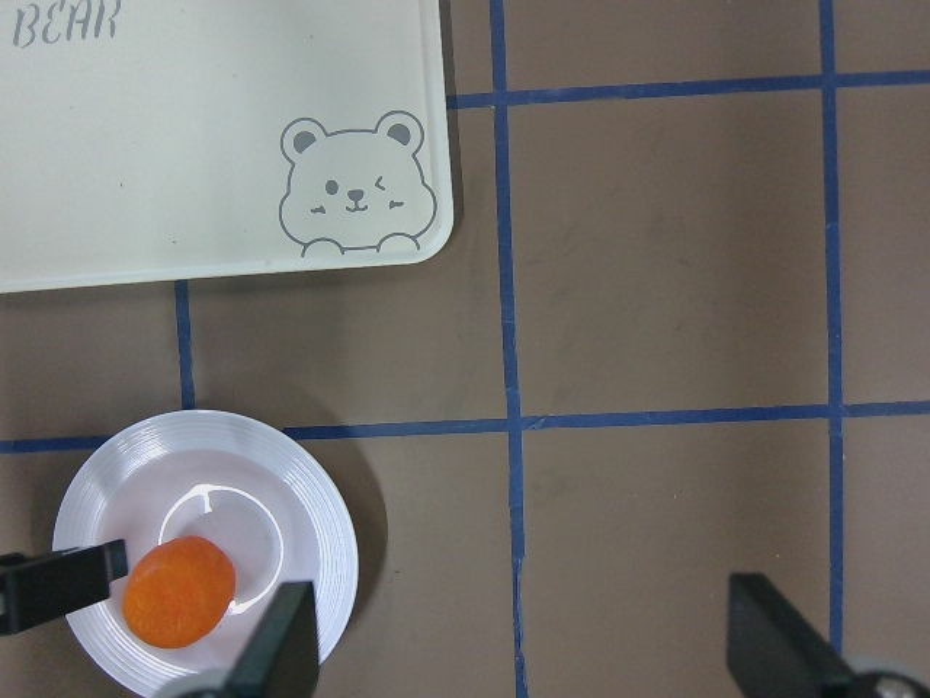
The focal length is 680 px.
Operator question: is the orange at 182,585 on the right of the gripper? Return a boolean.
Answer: false
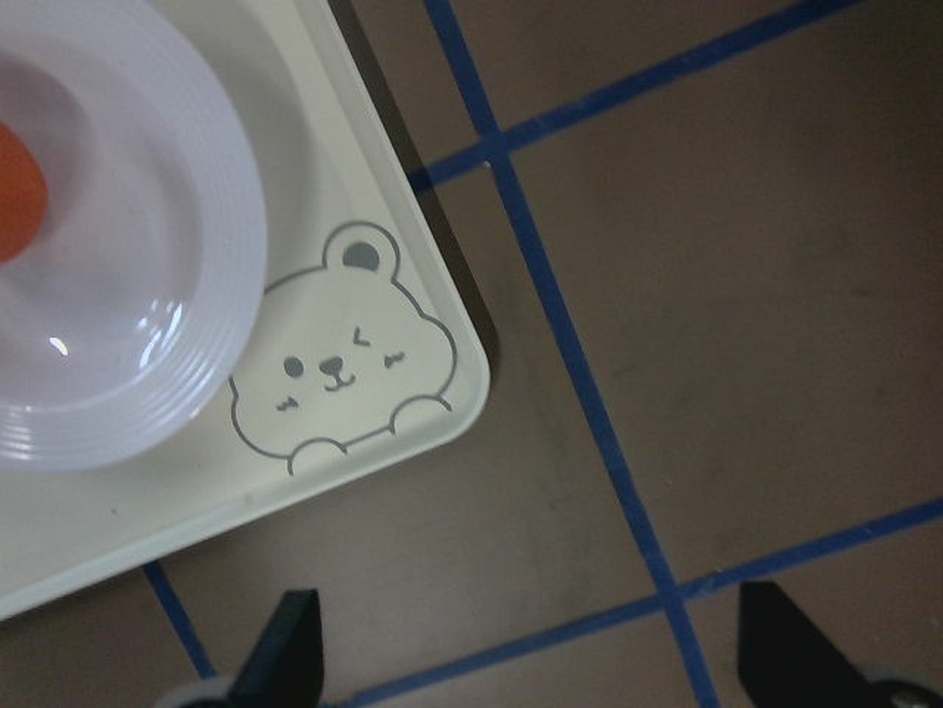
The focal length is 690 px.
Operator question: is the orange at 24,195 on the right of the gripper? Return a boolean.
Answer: false
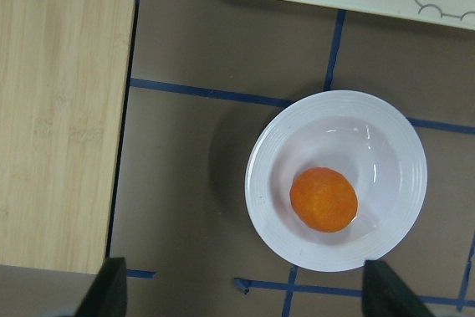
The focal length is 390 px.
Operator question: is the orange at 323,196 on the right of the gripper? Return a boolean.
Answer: true
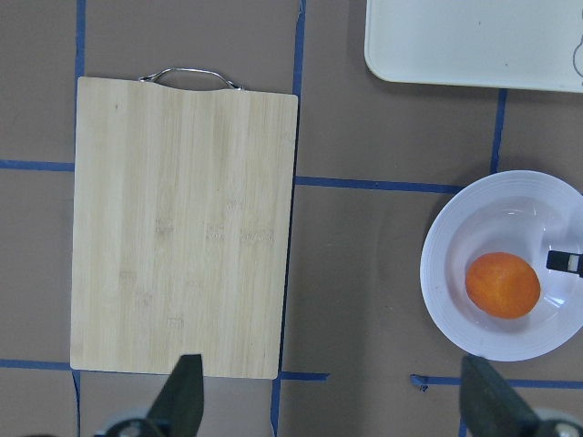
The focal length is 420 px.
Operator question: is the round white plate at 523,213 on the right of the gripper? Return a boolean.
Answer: true
